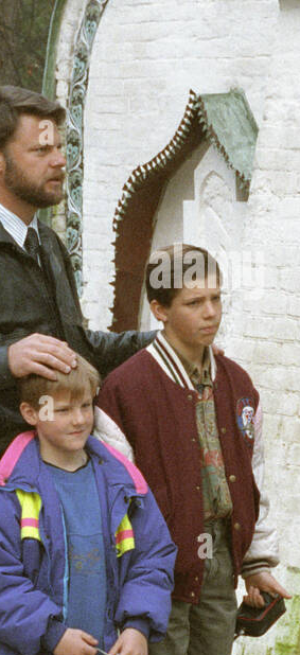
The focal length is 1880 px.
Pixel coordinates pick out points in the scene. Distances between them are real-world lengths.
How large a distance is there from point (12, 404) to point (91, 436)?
195mm

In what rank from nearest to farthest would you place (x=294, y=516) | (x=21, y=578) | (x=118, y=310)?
(x=21, y=578), (x=294, y=516), (x=118, y=310)

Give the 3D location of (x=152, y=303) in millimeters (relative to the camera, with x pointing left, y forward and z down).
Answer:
(-5, 4631, -59)

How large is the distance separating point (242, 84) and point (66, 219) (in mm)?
1358

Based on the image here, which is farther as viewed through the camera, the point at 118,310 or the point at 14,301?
the point at 118,310

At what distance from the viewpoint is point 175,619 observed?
446cm

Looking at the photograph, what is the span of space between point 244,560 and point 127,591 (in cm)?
60

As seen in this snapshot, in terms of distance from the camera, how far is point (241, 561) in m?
4.61

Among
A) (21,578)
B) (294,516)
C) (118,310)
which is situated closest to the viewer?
(21,578)

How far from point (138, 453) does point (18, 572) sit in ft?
1.96

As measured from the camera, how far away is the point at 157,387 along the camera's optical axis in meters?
4.50

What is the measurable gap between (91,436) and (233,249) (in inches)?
151

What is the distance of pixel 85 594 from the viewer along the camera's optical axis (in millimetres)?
4043

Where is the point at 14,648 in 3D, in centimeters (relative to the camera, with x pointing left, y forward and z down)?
(28, 396, 67)

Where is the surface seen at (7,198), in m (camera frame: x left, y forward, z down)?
(0.33, 4.43, -0.30)

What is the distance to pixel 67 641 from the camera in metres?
3.93

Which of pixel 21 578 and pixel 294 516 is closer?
pixel 21 578

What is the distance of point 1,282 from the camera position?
436cm

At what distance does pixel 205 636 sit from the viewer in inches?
180

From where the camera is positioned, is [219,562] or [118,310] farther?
[118,310]

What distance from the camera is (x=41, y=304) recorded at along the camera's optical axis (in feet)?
14.5

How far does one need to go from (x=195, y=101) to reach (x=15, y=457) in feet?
13.7

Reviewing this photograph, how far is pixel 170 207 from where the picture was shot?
848 cm
